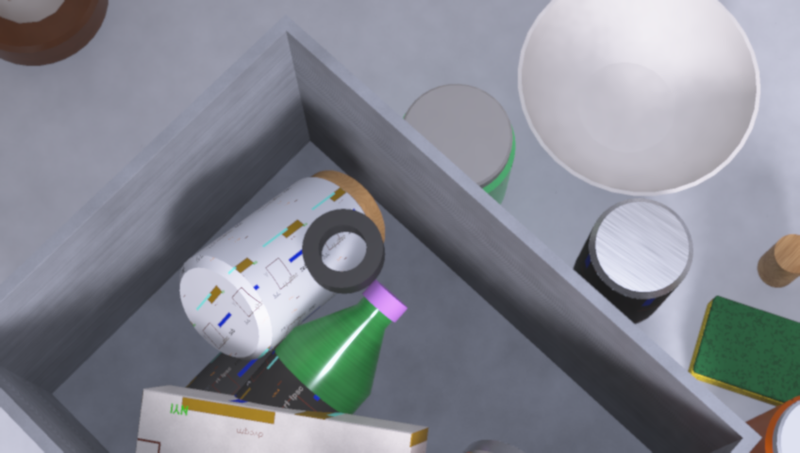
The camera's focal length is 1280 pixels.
Estimate depth: the spot at pixel (322,101).
Approx. 90.9 cm.
How far back from the lens is the jar located at (270,268)?
Approx. 85.1 cm.
Camera-to-can located at (636,256) range?
Approx. 90.5 cm.
